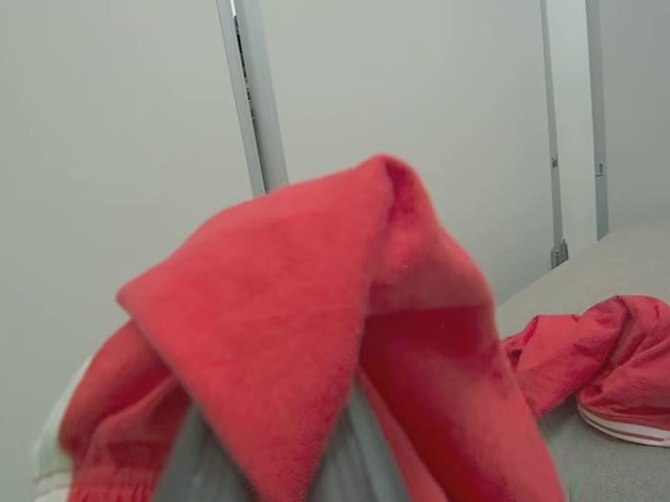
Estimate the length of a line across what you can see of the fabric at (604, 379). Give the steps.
Real size ≈ 13.2 cm
Endpoints: (592, 425), (628, 295)
Size in pixels = √((628 - 592)² + (425 - 295)²) = 135 px
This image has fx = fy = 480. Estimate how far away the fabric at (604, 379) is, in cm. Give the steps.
Depth = focal length · real size / size in pixels = 480 · 13.2 / 135 = 46.9 cm
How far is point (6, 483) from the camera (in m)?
0.571
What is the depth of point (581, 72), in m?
1.160
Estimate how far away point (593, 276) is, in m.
0.810
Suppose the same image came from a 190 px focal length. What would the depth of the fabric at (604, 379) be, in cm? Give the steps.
Depth = focal length · real size / size in pixels = 190 · 13.2 / 135 = 18.6 cm
